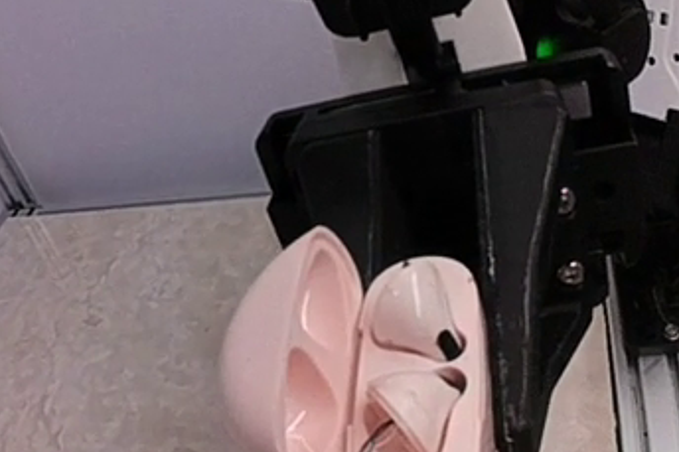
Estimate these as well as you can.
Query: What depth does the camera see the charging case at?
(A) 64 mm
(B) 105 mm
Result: (B) 105 mm
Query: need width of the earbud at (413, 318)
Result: 13 mm.
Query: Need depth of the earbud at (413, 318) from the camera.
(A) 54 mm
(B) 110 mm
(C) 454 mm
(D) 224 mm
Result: (B) 110 mm
